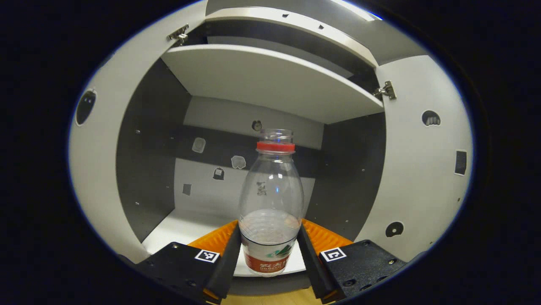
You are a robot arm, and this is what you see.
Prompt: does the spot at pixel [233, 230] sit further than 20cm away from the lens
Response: no

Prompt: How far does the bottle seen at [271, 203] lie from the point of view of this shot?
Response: 8.9cm

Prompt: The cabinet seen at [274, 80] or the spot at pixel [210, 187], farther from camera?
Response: the spot at pixel [210, 187]

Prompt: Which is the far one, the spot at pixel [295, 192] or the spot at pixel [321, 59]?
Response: the spot at pixel [321, 59]

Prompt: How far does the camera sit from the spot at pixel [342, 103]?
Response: 26.8cm

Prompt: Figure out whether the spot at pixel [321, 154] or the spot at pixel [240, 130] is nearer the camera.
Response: the spot at pixel [240, 130]

